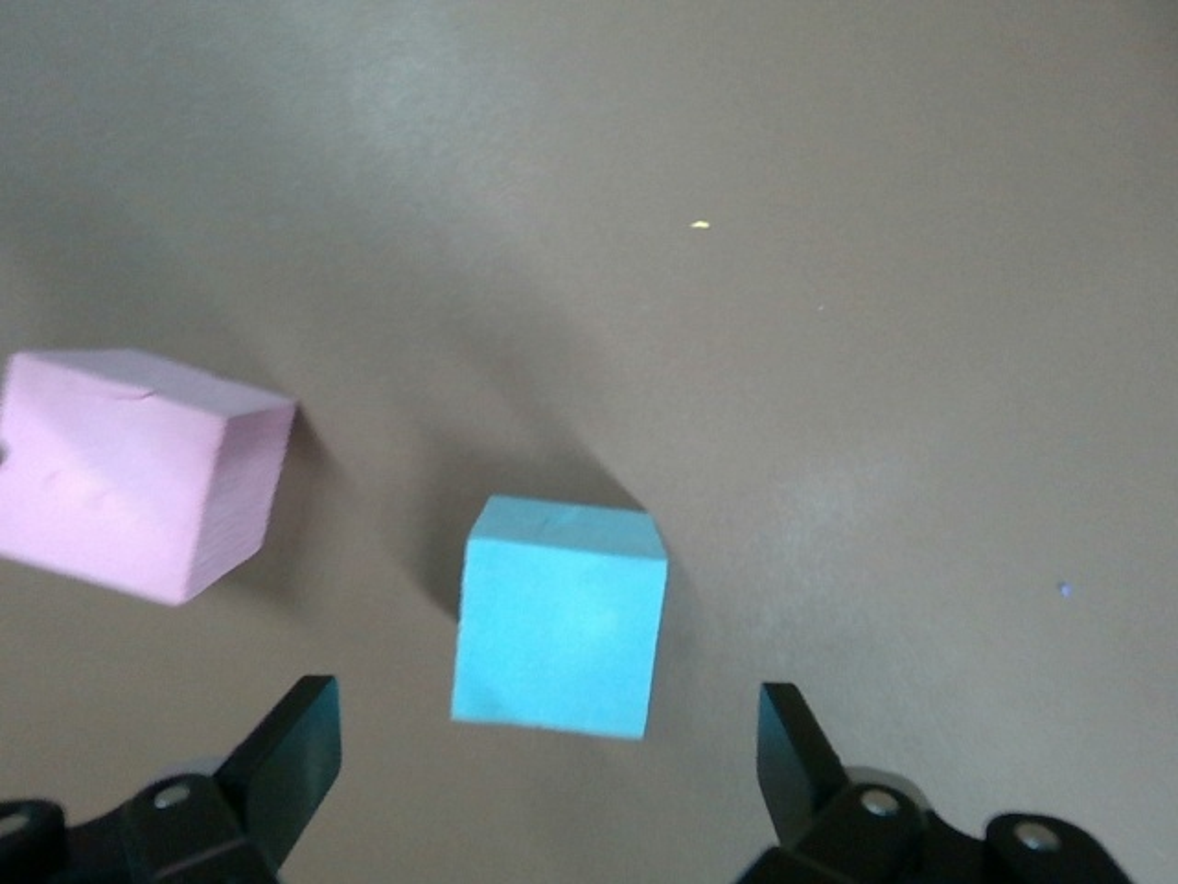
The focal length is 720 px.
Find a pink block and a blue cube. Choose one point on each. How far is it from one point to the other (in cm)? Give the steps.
Pink block: pixel (140, 468), depth ≈ 20.7 cm
Blue cube: pixel (562, 579), depth ≈ 21.5 cm
Difference in the image plane ≈ 12.8 cm
Depth difference = 21.5 - 20.7 = 0.8 cm
Total distance = √(difference in the image plane² + depth difference²) = √(12.8² + 0.8²) = 12.8 cm
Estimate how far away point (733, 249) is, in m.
0.260
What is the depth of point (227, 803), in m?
0.107
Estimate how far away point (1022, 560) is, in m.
0.281
